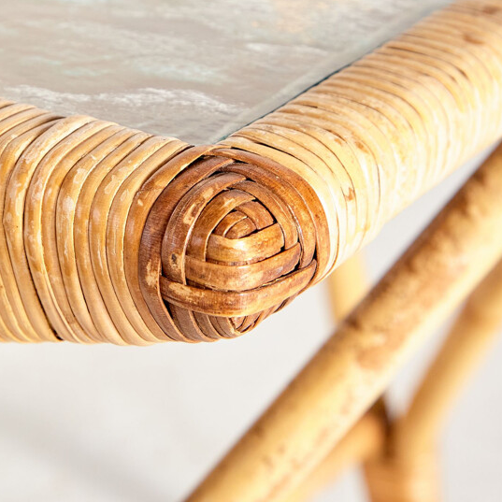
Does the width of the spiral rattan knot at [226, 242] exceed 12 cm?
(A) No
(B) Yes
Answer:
(A) No
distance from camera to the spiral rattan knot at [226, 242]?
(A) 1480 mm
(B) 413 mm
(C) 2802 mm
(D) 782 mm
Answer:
(B) 413 mm
